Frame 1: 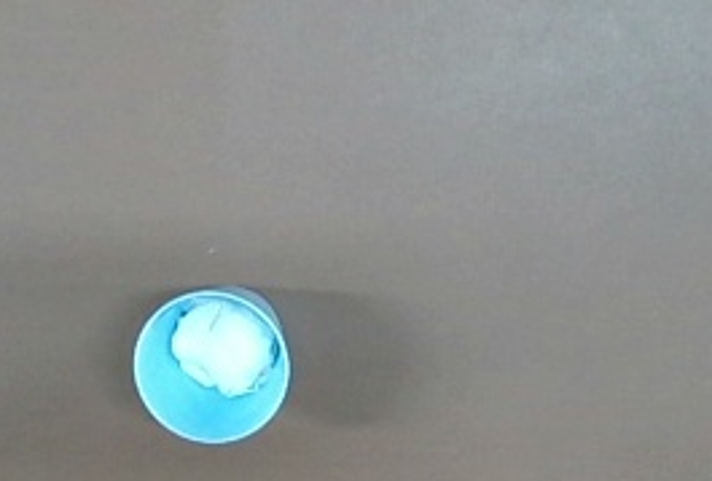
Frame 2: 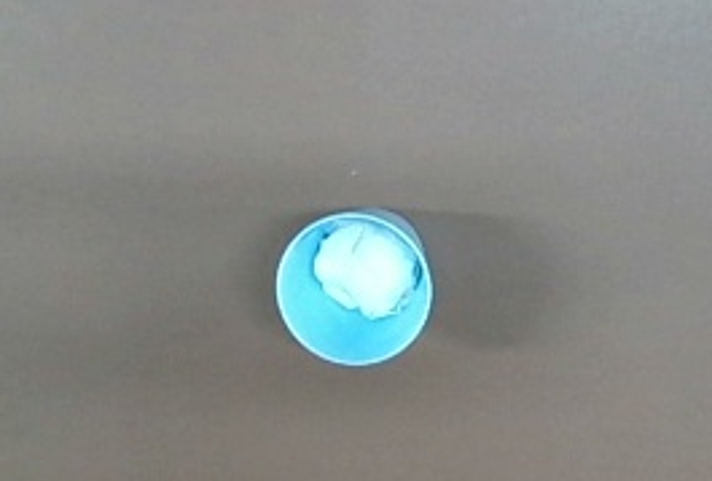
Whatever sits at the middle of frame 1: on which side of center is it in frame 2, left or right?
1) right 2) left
1
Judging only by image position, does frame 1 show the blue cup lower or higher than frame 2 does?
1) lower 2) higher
1
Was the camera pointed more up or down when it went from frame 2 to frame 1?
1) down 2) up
2
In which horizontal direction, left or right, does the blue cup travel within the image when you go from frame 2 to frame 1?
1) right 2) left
2
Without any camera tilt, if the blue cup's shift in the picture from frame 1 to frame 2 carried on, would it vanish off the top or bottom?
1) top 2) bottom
1
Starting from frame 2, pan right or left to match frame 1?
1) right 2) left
1
